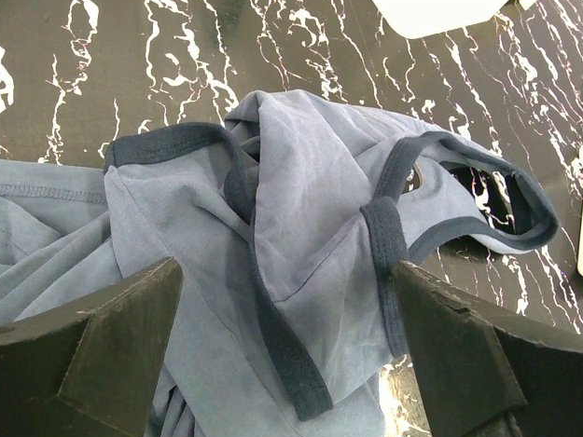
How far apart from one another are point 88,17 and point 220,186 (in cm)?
19.6

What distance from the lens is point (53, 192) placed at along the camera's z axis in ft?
0.709

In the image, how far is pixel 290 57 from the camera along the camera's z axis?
0.323 m

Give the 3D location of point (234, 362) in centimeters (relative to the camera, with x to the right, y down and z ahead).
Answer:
(-2.5, 6.3, 15.7)

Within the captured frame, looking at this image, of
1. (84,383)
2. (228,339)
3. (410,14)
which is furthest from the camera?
(410,14)

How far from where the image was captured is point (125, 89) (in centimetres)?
25.6

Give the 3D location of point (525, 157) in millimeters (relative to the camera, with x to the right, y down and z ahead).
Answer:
(259, -67, 397)

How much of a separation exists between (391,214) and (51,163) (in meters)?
0.203

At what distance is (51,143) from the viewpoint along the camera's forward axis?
22.6cm

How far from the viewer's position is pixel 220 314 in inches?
6.22

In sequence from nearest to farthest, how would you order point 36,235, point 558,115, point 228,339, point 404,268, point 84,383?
point 84,383 < point 404,268 < point 228,339 < point 36,235 < point 558,115

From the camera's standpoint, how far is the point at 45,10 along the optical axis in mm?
255

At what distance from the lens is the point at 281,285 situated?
0.151m

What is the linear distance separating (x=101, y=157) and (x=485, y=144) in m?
0.360

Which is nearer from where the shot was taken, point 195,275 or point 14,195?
point 195,275

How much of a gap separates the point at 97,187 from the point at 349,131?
0.525ft

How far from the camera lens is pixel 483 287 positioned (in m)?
0.312

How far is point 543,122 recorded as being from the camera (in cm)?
43.5

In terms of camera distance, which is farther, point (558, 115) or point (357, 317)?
point (558, 115)

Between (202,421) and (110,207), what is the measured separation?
0.337 ft

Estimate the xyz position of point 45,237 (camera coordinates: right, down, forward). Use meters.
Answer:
(-0.136, 0.010, 0.199)

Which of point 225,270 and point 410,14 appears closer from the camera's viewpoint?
point 225,270

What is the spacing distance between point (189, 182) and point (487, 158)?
0.249m
